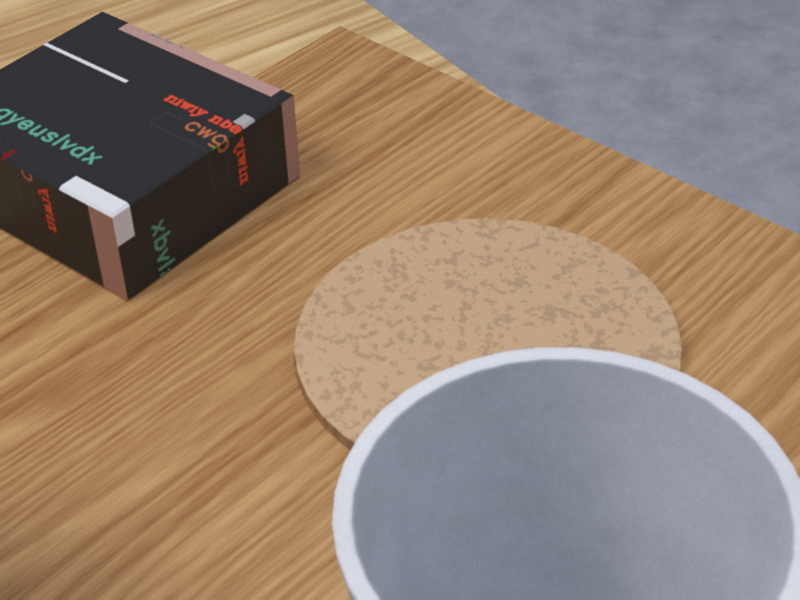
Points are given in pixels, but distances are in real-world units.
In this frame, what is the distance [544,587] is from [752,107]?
165.9 centimetres

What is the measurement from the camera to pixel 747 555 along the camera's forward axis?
26.6 centimetres

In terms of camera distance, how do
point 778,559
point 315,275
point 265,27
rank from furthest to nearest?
point 265,27 → point 315,275 → point 778,559

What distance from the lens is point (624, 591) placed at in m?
0.301

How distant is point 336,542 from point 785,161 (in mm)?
1636

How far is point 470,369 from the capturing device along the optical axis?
274 millimetres

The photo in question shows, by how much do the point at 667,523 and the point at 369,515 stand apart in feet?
0.199

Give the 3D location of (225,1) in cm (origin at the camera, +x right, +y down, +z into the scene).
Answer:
(-6.3, -10.9, 55.1)

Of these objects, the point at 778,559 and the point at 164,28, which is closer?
the point at 778,559

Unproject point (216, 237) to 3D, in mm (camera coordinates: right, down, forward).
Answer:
(-54, -18, 443)

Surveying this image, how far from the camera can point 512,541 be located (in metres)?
0.299

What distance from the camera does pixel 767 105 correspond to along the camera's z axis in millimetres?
1889

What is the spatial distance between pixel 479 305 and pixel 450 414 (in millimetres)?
137

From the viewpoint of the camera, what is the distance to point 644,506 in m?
0.288

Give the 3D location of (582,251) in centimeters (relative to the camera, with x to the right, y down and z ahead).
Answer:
(5.1, -1.4, 42.7)

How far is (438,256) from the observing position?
42.7cm

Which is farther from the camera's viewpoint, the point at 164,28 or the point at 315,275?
the point at 164,28

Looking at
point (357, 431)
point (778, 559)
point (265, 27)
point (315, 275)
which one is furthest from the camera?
point (265, 27)

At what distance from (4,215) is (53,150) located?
3.0 cm

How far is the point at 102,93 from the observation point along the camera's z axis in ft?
1.465

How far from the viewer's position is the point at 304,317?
0.409 metres

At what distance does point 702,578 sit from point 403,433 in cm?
6.4

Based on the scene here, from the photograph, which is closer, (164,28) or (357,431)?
(357,431)
